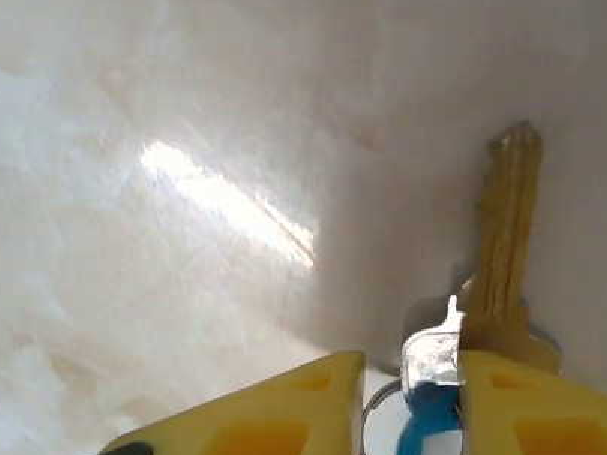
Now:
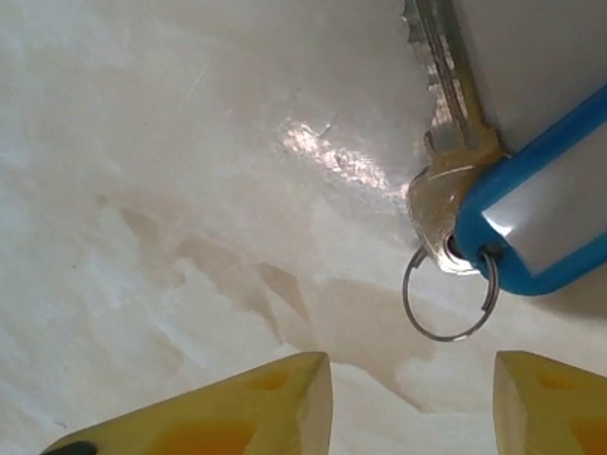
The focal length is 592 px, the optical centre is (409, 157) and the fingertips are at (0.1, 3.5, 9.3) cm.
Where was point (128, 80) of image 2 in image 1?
[104, 224]
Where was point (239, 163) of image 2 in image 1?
[232, 336]
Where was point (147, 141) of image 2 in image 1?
[113, 291]
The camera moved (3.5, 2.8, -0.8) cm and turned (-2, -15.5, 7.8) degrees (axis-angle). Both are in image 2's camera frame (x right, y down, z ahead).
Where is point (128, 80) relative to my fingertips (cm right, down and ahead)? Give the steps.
Same point in image 1: (104, 224)
Lens distortion: small
Corrected for the turn = (104, 224) rotated by (2, 15.5, -7.8) degrees = (295, 225)
Disparity in x = 295 − 128 = 167 px
Pixels from centre = 295 − 409 = -114 px
Depth = (focal length × move right − pixels from centre × move ahead) ÷ disparity = (592 × 3.5 − (-114) × (-0.8)) ÷ 167 = (2072 − 91.2) ÷ 167 = 1980.8 ÷ 167 = 11.9 cm
Right of the camera = (x − centre x) × depth ÷ focal length = (128 − 409) × 11.9 ÷ 592 = -5.6 cm
Down from the camera = (y − centre y) × depth ÷ focal length = (80 − 157) × 11.9 ÷ 592 = -1.5 cm
From the fingertips = (right, down, depth) − fingertips = (-5.6, -1.5, 11.9) − (0.1, 3.5, 9.3) = (-5.7, -5.0, 2.6) cm
Would closing now pinch that exact spot? no
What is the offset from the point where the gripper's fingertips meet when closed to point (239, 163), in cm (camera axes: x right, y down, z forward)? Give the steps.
Same point in image 1: (232, 336)
Lens distortion: small
Corrected for the turn = (232, 336) rotated by (2, 15.5, -7.8) degrees = (421, 318)
Disparity in x = 421 − 239 = 182 px
Pixels from centre = 421 − 409 = 12 px
Depth = (focal length × move right − pixels from centre × move ahead) ÷ disparity = (592 × 3.5 − 12 × (-0.8)) ÷ 182 = (2072 − (-9.6)) ÷ 182 = 2081.6 ÷ 182 = 11.4 cm
Right of the camera = (x − centre x) × depth ÷ focal length = (239 − 409) × 11.4 ÷ 592 = -3.3 cm
Down from the camera = (y − centre y) × depth ÷ focal length = (163 − 157) × 11.4 ÷ 592 = 0.1 cm
From the fingertips = (right, down, depth) − fingertips = (-3.3, 0.1, 11.4) − (0.1, 3.5, 9.3) = (-3.4, -3.4, 2.1) cm
Would closing now pinch that exact spot? no
